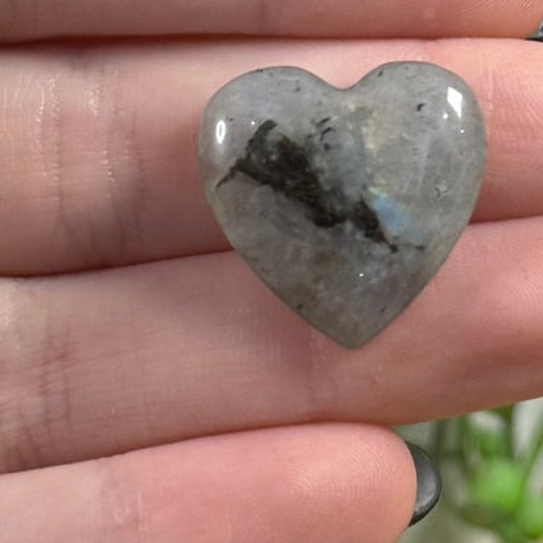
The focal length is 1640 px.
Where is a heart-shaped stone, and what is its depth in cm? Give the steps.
Position in the image: (345, 186)
Edge pixels: (205, 184), (480, 184)
Apparent size = 480 - 205 = 275 px
True size ≈ 2.4 cm
Distance from the camera = focal length * true size / apparent size = 1640 * 2.4 / 275 = 14.3 cm
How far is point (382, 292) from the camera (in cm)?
14.2
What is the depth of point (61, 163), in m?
0.151
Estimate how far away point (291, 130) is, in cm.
14.0
